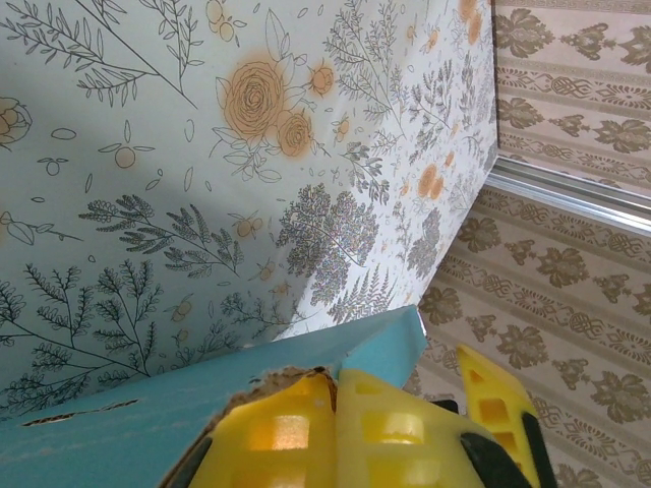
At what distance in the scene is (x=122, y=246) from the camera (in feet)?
0.62

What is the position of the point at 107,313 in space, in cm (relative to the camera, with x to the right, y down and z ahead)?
(-11.1, 3.5, 19.7)

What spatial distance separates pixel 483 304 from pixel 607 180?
0.26m

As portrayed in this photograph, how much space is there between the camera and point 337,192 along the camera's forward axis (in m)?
0.32

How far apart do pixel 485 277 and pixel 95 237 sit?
60.8 centimetres

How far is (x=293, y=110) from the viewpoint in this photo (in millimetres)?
243

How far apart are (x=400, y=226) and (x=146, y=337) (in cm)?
29.8

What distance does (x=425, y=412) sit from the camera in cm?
7.0

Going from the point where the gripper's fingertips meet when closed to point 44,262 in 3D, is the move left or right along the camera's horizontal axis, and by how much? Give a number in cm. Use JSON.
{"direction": "left", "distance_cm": 12.1}

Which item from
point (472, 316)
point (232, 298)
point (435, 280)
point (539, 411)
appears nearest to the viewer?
point (232, 298)

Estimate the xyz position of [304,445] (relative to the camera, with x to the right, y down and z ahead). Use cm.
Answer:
(-0.4, 3.2, 6.2)

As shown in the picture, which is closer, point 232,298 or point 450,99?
point 232,298

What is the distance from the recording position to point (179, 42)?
17.2 cm

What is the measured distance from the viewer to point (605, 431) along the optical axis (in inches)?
20.62

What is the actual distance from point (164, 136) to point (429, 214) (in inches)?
15.06

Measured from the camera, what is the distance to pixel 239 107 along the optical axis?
0.21m

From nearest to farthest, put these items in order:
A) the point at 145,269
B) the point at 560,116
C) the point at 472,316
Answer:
the point at 145,269
the point at 560,116
the point at 472,316

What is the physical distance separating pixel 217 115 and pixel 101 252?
0.09m

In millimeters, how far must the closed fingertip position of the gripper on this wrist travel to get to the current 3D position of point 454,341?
596

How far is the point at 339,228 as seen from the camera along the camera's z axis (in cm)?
34.3

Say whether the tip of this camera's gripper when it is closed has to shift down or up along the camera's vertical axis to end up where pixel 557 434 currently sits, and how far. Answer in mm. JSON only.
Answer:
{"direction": "down", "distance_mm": 228}

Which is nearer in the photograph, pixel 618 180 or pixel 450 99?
pixel 450 99

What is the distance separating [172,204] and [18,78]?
81 mm

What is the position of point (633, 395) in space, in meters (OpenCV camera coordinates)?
(0.409, 0.203, 0.527)

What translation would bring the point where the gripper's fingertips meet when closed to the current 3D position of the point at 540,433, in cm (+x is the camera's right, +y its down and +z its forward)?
(8.0, 3.9, 5.8)

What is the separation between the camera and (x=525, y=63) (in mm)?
474

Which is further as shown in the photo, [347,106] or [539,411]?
[539,411]
